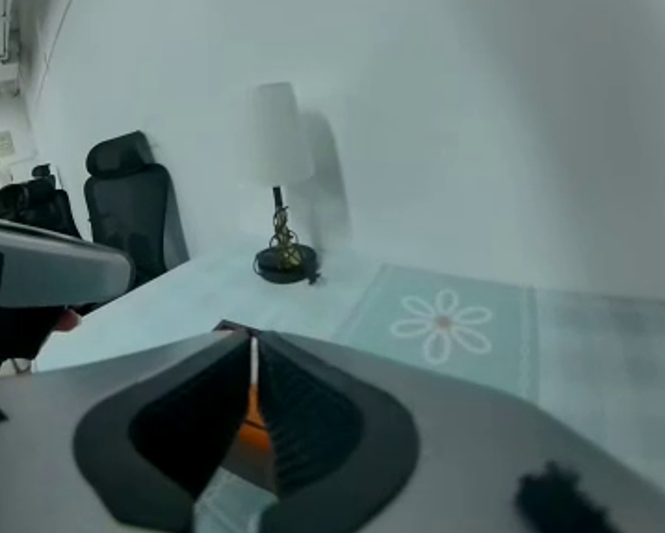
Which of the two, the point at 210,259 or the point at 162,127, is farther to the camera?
the point at 162,127

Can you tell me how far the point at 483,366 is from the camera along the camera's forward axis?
14.83 inches

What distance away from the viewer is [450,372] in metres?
0.378

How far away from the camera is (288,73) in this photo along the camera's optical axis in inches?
19.34

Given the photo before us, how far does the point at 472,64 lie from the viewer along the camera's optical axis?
1.167 feet

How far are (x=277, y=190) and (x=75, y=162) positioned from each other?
2.371m

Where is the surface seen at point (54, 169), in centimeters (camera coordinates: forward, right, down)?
(232.9, -354.0, -106.5)

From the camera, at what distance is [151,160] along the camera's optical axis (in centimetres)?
89.0

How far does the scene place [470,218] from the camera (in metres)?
0.486

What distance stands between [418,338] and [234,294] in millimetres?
343

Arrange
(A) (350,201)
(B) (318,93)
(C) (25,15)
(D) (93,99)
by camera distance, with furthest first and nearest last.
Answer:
(C) (25,15), (D) (93,99), (A) (350,201), (B) (318,93)

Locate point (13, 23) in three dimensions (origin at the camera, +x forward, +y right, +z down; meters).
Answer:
(1.239, -4.265, -3.154)

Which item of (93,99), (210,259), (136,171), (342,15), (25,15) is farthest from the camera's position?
(25,15)

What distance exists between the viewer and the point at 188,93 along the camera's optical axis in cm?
64.7

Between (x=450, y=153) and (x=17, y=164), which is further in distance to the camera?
(x=17, y=164)

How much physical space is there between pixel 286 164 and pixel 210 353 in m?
0.404

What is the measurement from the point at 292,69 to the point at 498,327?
595mm

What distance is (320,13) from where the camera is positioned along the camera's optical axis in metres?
0.397

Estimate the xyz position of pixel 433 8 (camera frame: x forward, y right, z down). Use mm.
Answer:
(327, 188, -381)

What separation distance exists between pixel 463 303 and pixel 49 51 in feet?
10.605

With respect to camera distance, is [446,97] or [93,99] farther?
[93,99]

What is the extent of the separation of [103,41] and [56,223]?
1.196 metres

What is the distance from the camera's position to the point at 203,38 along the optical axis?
0.525 m
